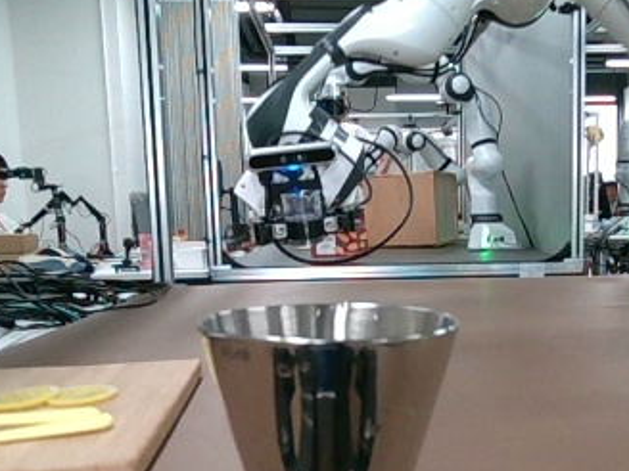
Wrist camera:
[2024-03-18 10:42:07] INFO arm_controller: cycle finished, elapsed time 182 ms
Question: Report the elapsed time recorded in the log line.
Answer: The elapsed time was 182 ms.

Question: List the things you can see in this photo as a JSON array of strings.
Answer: ["shiny metal cup", "wooden board", "yellow round slices", "yellow sticks", "brown tabletop", "white and black robot arms", "metal frame", "black cables", "brown box"]

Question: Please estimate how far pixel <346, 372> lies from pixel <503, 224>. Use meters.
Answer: A string stretched from pixel <346, 372> to pixel <503, 224> would measure 3.03 m.

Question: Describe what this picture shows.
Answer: A shiny metal cup stands on a brown table beside a wooden board with yellow slices, with white and black robot arms and a metal frame behind it in a workshop or lab.

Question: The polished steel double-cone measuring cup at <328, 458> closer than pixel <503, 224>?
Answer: Yes

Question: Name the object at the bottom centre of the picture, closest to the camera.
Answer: A shiny metal cup

